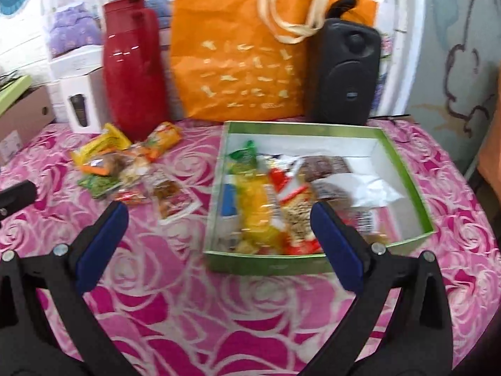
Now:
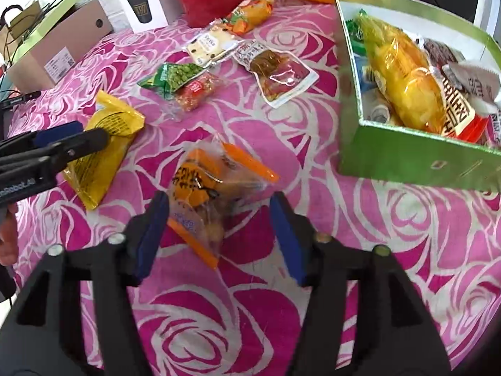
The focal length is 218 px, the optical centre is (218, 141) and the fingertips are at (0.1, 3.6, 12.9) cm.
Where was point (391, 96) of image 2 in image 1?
[244, 224]
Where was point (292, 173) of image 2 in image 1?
[177, 273]
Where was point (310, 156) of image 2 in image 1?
[191, 261]
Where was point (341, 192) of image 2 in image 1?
[212, 284]
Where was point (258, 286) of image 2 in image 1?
[160, 337]
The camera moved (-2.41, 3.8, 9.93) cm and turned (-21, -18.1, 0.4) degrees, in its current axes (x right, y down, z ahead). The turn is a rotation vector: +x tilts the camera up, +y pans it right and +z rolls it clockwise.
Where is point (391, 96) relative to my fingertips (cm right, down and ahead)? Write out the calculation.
In image 1: (244, 224)
Lens distortion: too large to triangulate
Depth ≈ 11.1 cm
Right of the camera ≈ 11.9 cm
Down from the camera ≈ -3.0 cm
From the fingertips = (right, down, depth) - fingertips = (11.9, -3.0, 11.1) - (0.1, 3.6, 12.9) = (11.8, -6.6, -1.8) cm
Between the fingers? no
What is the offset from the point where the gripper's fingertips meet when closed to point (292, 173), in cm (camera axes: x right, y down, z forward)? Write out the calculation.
In image 1: (177, 273)
Lens distortion: too large to triangulate
Depth ≈ 15.2 cm
Right of the camera ≈ 5.5 cm
Down from the camera ≈ 2.3 cm
From the fingertips = (right, down, depth) - fingertips = (5.5, 2.3, 15.2) - (0.1, 3.6, 12.9) = (5.4, -1.3, 2.3) cm
Between the fingers? no
